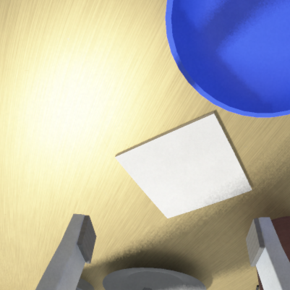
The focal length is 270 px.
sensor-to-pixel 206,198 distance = 236 millimeters
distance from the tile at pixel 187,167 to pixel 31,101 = 135 millimeters
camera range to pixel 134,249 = 307 millimeters
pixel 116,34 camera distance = 164 millimeters
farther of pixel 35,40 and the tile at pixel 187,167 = the tile at pixel 187,167
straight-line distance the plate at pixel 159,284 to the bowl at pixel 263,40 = 336 millimeters
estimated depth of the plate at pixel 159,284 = 351 millimeters
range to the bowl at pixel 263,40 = 149 millimeters
